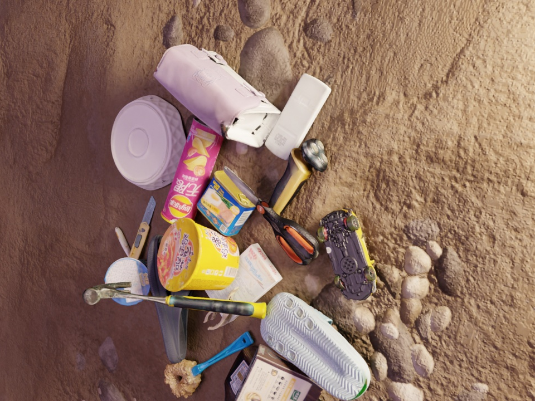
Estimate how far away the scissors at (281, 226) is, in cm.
91.2
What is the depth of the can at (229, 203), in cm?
98.0
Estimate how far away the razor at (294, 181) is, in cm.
89.5
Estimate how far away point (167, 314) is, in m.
1.014
